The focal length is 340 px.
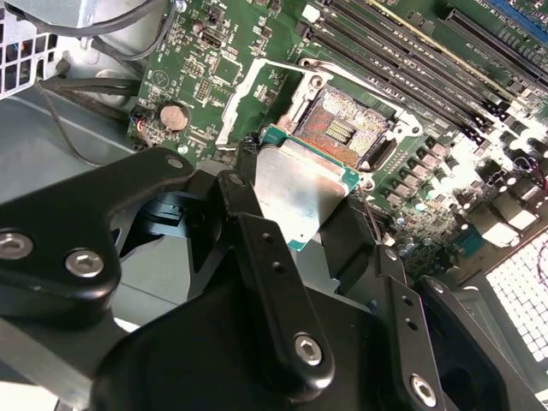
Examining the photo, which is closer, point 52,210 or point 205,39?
point 52,210

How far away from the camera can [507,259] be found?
266mm

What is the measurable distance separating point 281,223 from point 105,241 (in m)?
0.09

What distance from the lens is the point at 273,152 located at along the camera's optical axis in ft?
0.51

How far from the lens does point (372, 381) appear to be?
0.243ft

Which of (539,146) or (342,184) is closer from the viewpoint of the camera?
(342,184)

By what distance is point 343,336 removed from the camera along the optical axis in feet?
0.27

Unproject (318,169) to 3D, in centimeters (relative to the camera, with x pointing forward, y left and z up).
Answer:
(15.8, -2.1, 1.6)

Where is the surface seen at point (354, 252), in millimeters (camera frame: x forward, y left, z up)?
(134, -32, -19)

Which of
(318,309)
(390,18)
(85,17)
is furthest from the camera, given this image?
(390,18)

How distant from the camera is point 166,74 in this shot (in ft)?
0.78

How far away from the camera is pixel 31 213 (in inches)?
2.66

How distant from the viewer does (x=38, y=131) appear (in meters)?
0.23

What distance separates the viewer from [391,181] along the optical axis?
0.27m

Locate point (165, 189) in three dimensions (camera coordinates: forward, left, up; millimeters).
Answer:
(100, 32, 4)

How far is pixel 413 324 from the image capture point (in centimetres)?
8.9

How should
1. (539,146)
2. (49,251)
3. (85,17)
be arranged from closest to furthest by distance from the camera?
(49,251) → (85,17) → (539,146)

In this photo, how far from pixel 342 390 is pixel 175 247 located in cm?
16.6

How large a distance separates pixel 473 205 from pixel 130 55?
29.6cm

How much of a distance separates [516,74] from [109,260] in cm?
26.4

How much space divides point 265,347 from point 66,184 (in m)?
0.06

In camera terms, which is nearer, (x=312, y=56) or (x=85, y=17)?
(x=85, y=17)

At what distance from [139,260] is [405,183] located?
204mm
